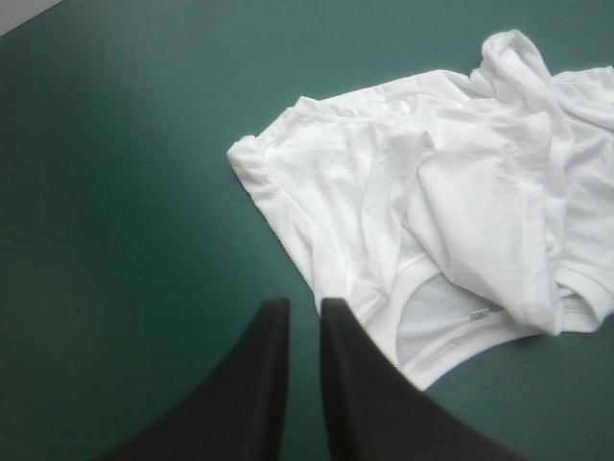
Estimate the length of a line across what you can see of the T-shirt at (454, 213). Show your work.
Real size ≈ 26.7 cm
Opposite edges: (408, 77), (499, 343)
Size in the image = √((499 − 408)² + (343 − 77)²) = 281 px
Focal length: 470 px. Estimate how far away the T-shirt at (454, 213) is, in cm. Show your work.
Distance from the camera = focal length × real size ÷ size in the image = 470 × 26.7 ÷ 281 = 44.7 cm
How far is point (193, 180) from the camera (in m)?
0.480
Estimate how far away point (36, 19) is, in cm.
58.9
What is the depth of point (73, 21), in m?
0.581
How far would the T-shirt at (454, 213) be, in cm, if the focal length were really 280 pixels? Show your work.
Distance from the camera = focal length × real size ÷ size in the image = 280 × 26.7 ÷ 281 = 26.6 cm
